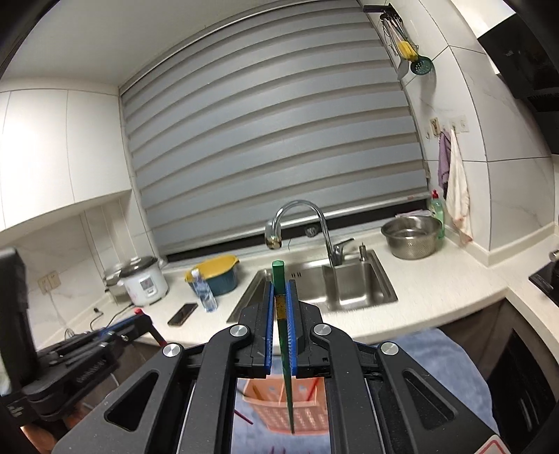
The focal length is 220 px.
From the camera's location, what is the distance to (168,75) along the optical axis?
3.104ft

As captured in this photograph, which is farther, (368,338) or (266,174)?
(266,174)

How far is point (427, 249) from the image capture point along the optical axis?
0.703 m

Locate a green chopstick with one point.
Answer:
(287,366)

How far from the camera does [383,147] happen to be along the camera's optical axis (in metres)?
0.896

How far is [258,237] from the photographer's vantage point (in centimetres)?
118.3

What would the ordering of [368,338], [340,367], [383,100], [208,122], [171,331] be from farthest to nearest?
[208,122]
[383,100]
[171,331]
[368,338]
[340,367]

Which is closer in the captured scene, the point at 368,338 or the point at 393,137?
the point at 368,338

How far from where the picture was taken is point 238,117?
97.8 centimetres

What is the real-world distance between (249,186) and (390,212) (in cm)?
73.2

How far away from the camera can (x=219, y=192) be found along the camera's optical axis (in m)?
1.113

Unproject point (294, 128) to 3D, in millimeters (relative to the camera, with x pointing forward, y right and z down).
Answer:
(952, 65, -510)

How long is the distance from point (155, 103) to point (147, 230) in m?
0.845

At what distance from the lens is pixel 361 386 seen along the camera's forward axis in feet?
0.159

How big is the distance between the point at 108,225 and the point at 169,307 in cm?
85.7

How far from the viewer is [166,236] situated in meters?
1.272

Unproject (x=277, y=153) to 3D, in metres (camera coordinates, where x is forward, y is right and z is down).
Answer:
(1.002, -0.015, -0.396)

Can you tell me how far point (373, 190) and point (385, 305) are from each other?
60.2cm
